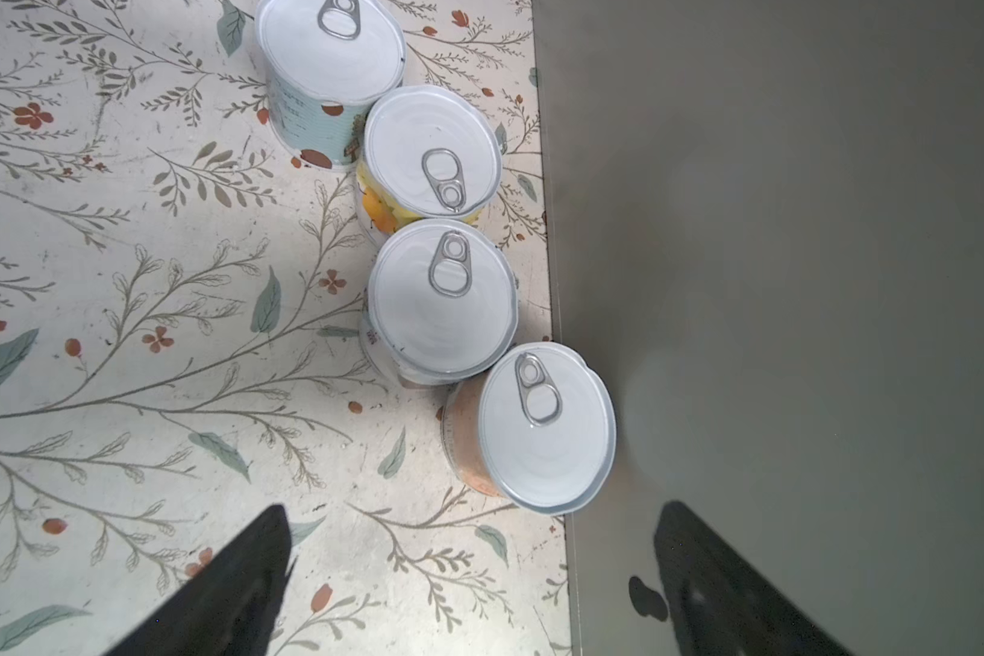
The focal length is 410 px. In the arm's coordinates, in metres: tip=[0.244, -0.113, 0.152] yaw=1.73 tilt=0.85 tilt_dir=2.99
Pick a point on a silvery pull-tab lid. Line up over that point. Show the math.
Silvery pull-tab lid: at (338, 14)
Spot straight below the gripper: (383, 482)
Error right in the image ≈ -0.047 m
Error up in the image ≈ 0.221 m
Image right, in the arm's axes = (cos(yaw), sin(yaw)) = (cos(1.73), sin(1.73)) = (-0.159, 0.987)
Image up, in the arm's axes = (-sin(yaw), cos(yaw)) = (-0.987, -0.159)
Move = error right × image right + error up × image up = -0.047 × (-0.159, 0.987) + 0.221 × (-0.987, -0.159) = (-0.211, -0.082) m
Target = tip + move = (0.244, -0.113) + (-0.211, -0.082) = (0.033, -0.195) m
Length of the move = √((-0.211)² + (-0.082)²) = 0.226 m
Lined up to begin with (within 0.02 m)? 0.226 ≥ 0.02, so no
